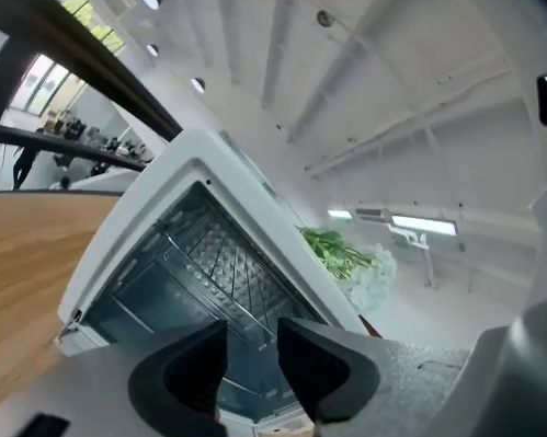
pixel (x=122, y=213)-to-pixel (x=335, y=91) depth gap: 2.7 m
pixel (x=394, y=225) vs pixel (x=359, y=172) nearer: pixel (x=394, y=225)
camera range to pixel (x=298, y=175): 5.7 m
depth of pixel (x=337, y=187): 5.0 m
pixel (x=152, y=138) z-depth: 4.6 m
